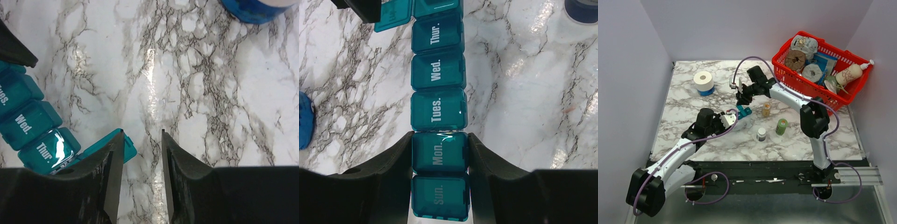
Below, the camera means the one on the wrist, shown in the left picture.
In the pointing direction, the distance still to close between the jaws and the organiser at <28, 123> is 0.006 metres.
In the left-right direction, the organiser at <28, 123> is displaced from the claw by 0.091 metres to the left.
